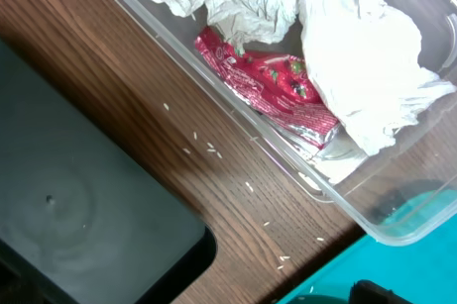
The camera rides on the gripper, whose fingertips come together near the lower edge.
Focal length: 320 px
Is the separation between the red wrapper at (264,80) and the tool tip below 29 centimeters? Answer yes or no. yes
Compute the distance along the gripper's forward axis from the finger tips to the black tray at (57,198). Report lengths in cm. 18.4 centimeters
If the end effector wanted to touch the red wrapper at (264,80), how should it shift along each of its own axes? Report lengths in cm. right by 5.0 centimeters / up by 3.3 centimeters / forward by 17.3 centimeters
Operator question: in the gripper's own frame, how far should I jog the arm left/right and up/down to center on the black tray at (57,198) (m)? left by 0.126 meters / down by 0.073 meters
